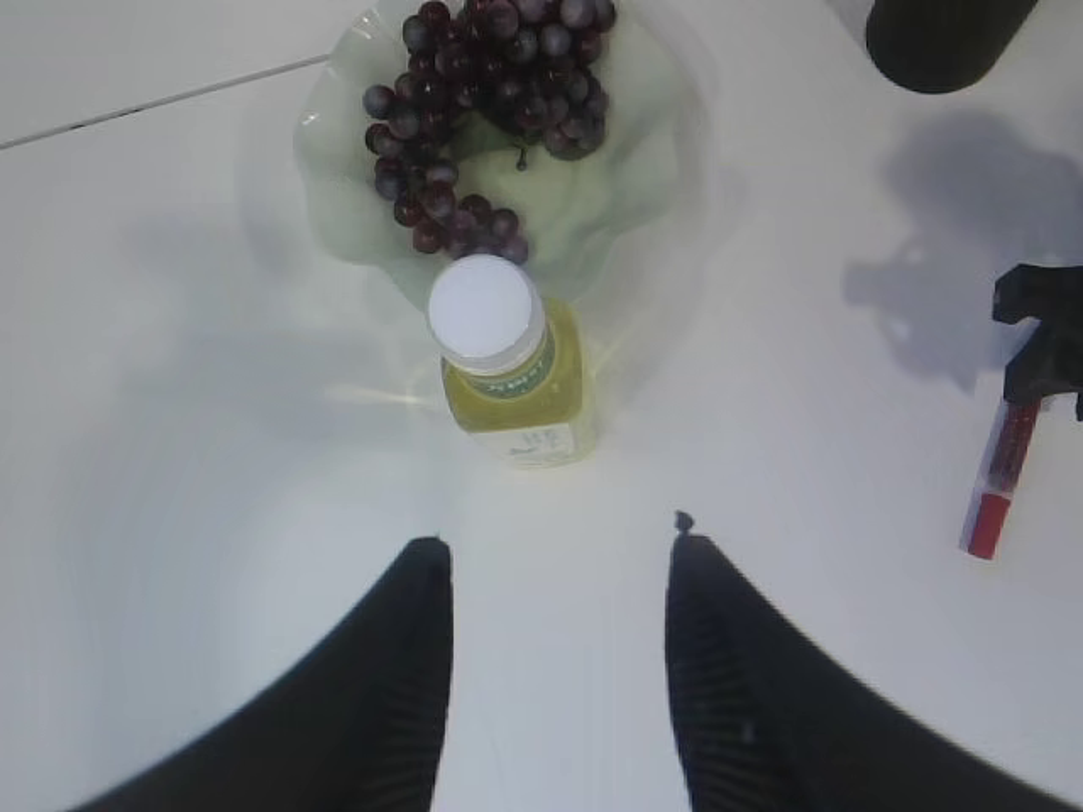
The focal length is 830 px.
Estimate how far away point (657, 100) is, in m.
0.482
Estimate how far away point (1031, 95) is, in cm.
49.7
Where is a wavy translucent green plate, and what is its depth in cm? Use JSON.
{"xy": [572, 203], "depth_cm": 51.2}
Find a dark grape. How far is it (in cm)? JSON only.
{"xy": [554, 43], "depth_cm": 46.1}
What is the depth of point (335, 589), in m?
0.475
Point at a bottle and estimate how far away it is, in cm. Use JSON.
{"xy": [516, 379], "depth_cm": 31.5}
